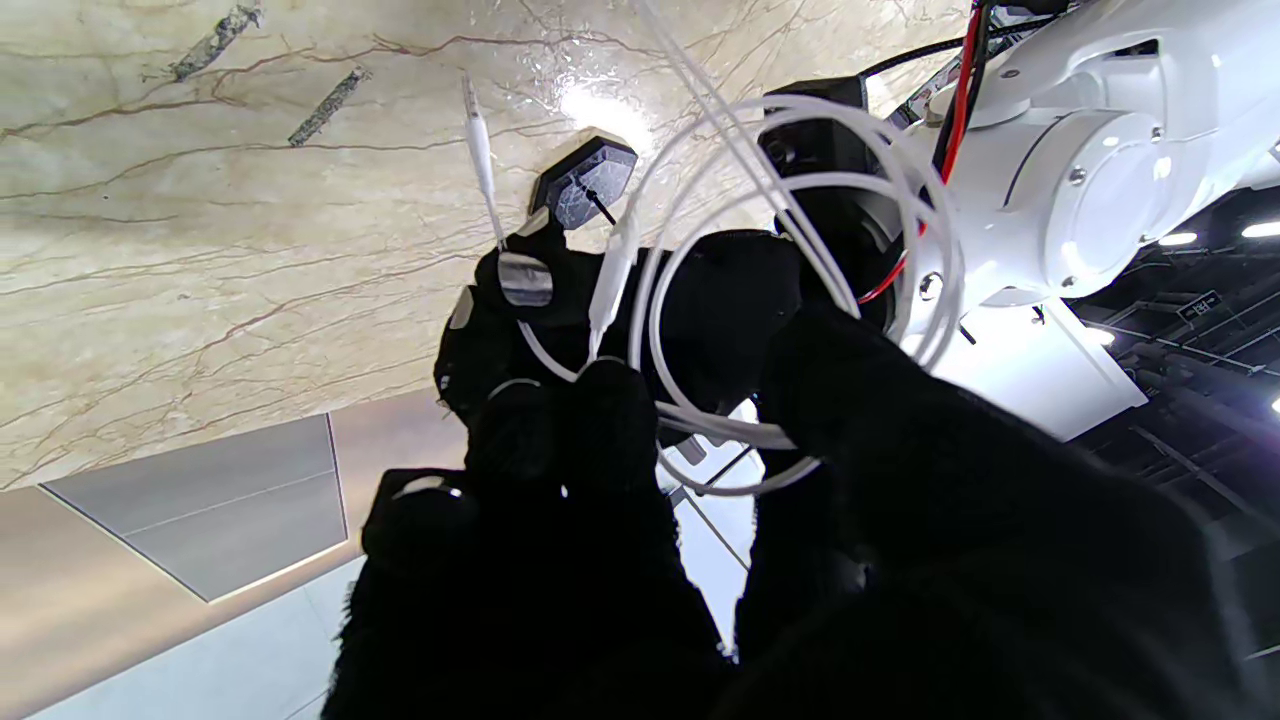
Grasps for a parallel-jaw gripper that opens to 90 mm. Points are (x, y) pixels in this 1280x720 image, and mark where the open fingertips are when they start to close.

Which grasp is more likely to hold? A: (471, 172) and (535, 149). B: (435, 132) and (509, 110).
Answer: B

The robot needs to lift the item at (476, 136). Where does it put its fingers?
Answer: [[462, 180], [469, 82]]

